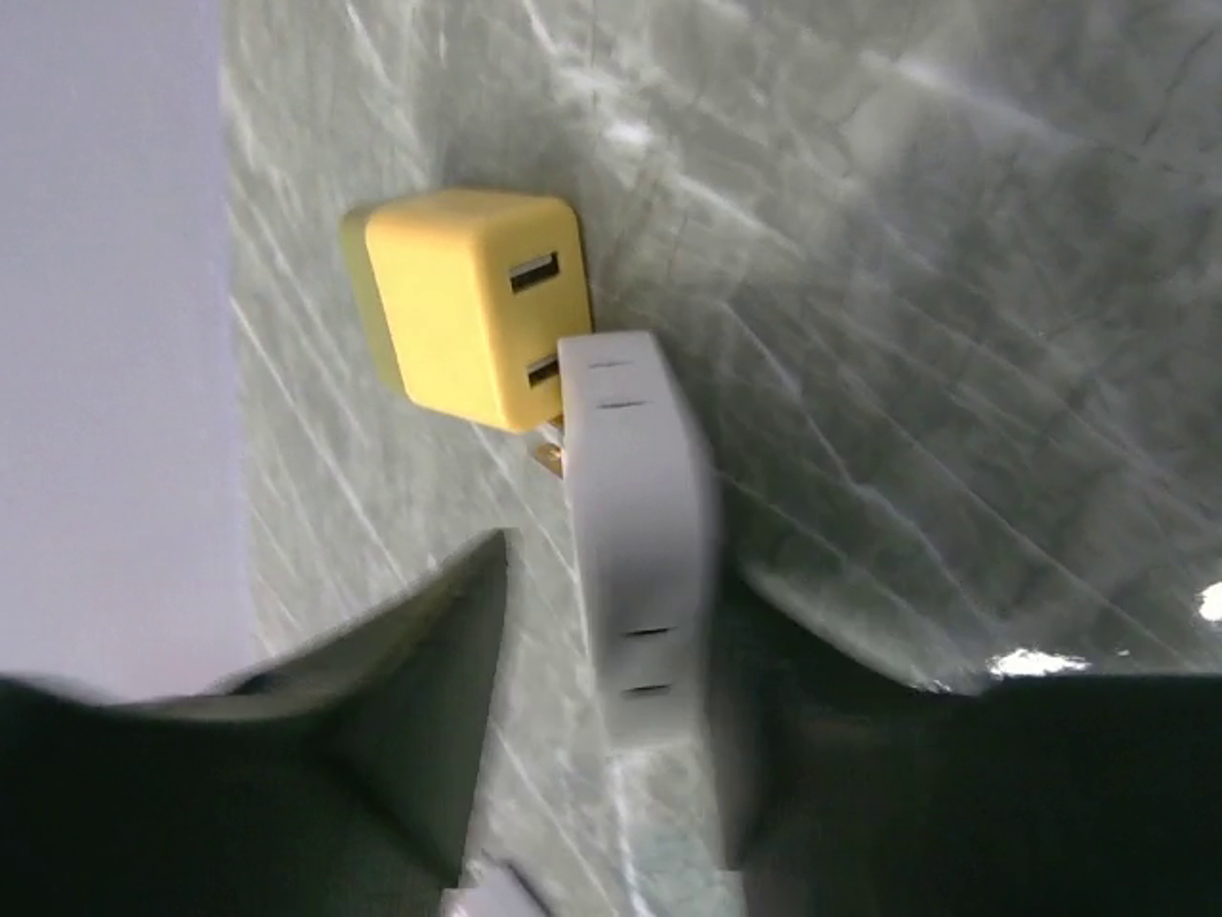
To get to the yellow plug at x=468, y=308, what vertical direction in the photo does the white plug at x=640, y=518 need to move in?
Up.
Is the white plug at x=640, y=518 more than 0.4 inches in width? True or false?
True.
